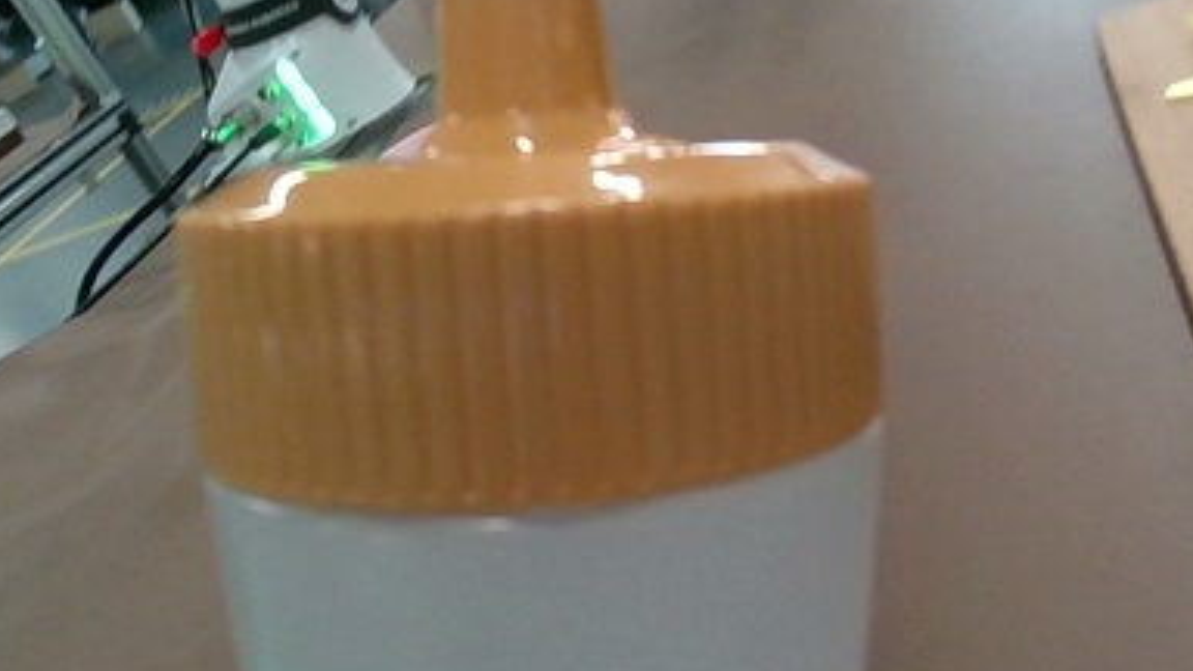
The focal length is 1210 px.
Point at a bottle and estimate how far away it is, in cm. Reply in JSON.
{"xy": [539, 389], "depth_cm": 6.5}
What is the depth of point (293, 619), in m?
0.07
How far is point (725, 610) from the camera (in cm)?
7.1
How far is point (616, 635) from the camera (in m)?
0.07
